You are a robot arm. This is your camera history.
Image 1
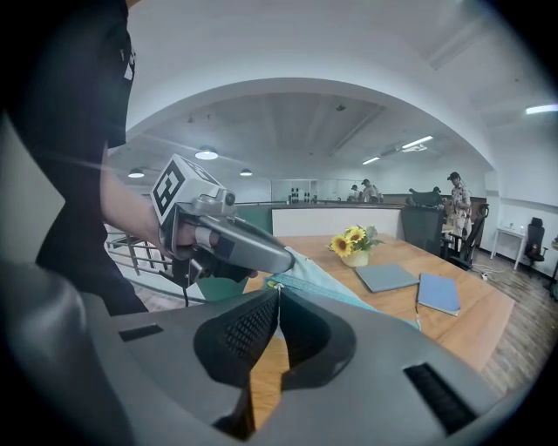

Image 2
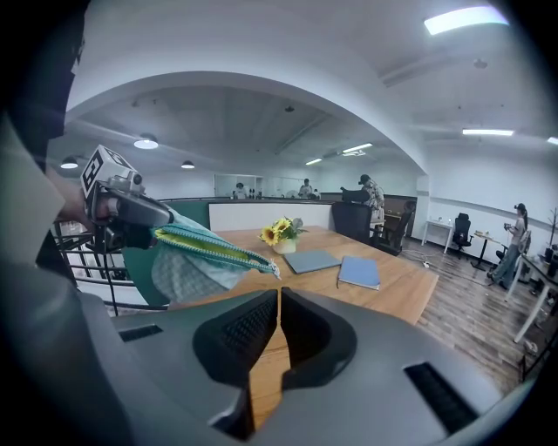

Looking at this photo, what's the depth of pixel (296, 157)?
5.1 meters

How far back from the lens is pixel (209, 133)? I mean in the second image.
3.1 meters

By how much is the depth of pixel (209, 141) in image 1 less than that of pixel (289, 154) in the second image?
1.8 meters

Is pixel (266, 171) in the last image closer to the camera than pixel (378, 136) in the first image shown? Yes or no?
no

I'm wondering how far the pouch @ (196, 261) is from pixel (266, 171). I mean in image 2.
5.1 meters

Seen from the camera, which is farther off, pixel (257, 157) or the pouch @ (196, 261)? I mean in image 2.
pixel (257, 157)

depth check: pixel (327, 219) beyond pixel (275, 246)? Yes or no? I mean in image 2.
yes

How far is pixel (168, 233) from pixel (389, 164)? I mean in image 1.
6.3 meters

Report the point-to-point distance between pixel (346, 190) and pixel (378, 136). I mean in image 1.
2.1 meters

